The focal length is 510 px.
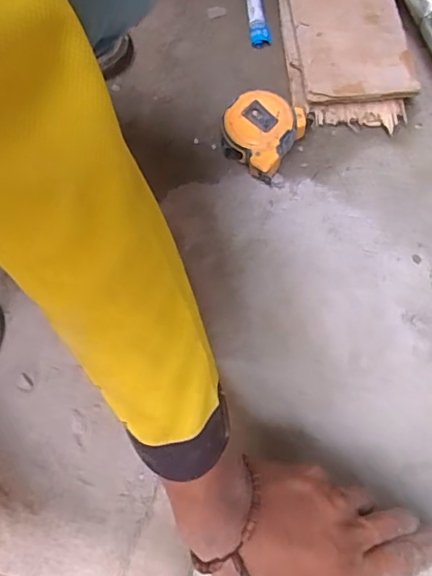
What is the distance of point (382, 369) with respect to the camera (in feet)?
1.59

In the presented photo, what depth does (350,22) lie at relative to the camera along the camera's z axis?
0.52 metres

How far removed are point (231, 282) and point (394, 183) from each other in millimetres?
201

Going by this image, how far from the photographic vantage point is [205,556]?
32.9cm

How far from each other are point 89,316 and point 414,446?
36.3 centimetres

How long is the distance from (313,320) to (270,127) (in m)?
0.19

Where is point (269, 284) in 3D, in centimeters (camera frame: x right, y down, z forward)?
(5.1, -0.6, 49.4)

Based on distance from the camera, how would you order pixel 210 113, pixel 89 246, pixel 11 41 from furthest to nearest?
pixel 210 113
pixel 89 246
pixel 11 41

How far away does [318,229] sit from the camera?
50.4cm

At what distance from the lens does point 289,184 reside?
51.2 centimetres

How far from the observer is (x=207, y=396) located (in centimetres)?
26.7

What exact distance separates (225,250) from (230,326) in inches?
2.87

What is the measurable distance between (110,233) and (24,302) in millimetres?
327

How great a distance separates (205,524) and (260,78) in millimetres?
431

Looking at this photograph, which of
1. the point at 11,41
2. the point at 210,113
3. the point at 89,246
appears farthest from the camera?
the point at 210,113

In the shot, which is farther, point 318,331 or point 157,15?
point 157,15

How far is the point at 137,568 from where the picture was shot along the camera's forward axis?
1.474 feet

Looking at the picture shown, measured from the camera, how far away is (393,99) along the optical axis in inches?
20.27

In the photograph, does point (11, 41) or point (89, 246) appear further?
point (89, 246)

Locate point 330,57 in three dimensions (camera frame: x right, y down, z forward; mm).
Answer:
(124, -247, 512)

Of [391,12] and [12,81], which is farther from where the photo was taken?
[391,12]

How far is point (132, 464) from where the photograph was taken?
45.9cm

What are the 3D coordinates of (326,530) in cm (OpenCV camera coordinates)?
(6.8, 14.5, 34.8)
